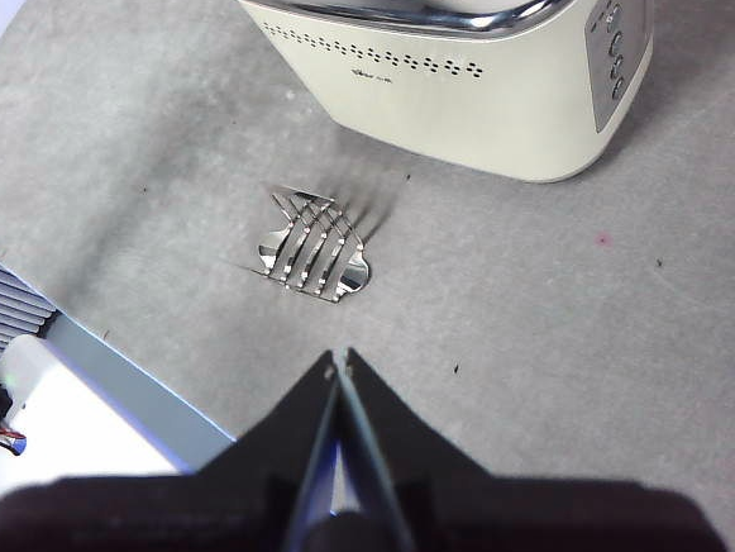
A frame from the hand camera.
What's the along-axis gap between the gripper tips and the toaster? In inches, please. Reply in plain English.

8.2 inches in the pointing direction.

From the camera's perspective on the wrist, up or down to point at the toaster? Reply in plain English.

In the picture, up.

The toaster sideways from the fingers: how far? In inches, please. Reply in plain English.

I'd say 3.3 inches to the right.

